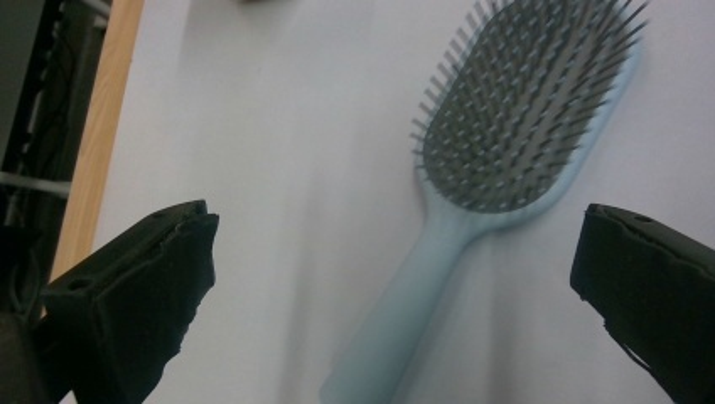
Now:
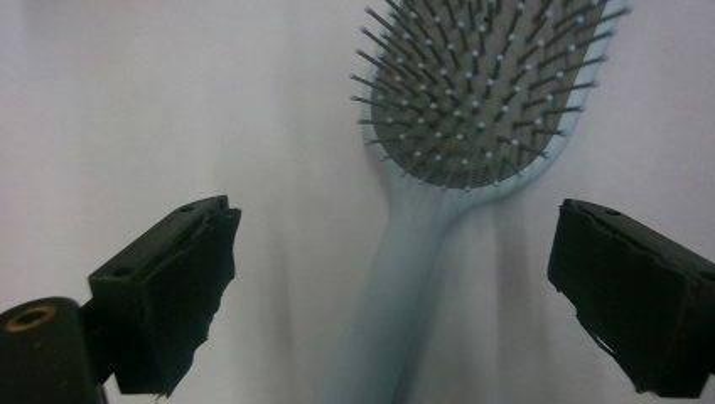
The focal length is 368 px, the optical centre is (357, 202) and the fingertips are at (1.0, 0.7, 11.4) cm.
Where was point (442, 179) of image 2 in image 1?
[467, 202]
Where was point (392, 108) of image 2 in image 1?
[437, 144]
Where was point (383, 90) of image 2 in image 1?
[433, 132]
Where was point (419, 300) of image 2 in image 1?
[432, 306]
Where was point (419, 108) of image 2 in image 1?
[456, 147]
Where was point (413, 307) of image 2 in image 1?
[426, 312]
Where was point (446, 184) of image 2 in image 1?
[469, 206]
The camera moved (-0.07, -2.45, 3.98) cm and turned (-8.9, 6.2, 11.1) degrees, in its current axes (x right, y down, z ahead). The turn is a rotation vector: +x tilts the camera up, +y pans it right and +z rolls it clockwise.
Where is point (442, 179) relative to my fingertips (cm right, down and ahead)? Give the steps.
In image 1: (467, 202)
Lens distortion: small
With the camera's turn undone = (467, 202) rotated by (8.9, -6.2, -11.1) degrees = (419, 128)
Shift in y = 128 - 179 = -51 px
Pixels from centre = 128 - 202 = -74 px
Depth = (focal length * move down - pixels from centre * move ahead) / shift = (368 * (-2.45) - (-74) * 3.98) / (-51) = (-901.6 - (-294.52)) / (-51) = -607.08 / (-51) = 11.9 cm
Right of the camera = (x - centre x) * depth / focal length = (442 - 357) * 11.9 / 368 = 2.7 cm
Down from the camera = (y - centre y) * depth / focal length = (179 - 202) * 11.9 / 368 = -0.7 cm
Offset = (right, down, depth) - fingertips = (2.7, -0.7, 11.9) - (1.0, 0.7, 11.4) = (1.7, -1.4, 0.5) cm
Between the fingers? maybe
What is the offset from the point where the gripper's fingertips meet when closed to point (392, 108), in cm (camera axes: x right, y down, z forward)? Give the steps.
In image 1: (437, 144)
Lens distortion: small
With the camera's turn undone = (437, 144) rotated by (8.9, -6.2, -11.1) degrees = (380, 74)
Shift in y = 74 - 108 = -34 px
Pixels from centre = 74 - 202 = -128 px
Depth = (focal length * move down - pixels from centre * move ahead) / shift = (368 * (-2.45) - (-128) * 3.98) / (-34) = (-901.6 - (-509.44)) / (-34) = -392.16 / (-34) = 11.5 cm
Right of the camera = (x - centre x) * depth / focal length = (392 - 357) * 11.5 / 368 = 1.1 cm
Down from the camera = (y - centre y) * depth / focal length = (108 - 202) * 11.5 / 368 = -2.9 cm
Offset = (right, down, depth) - fingertips = (1.1, -2.9, 11.5) - (1.0, 0.7, 11.4) = (0.1, -3.6, 0.1) cm
Between the fingers? no
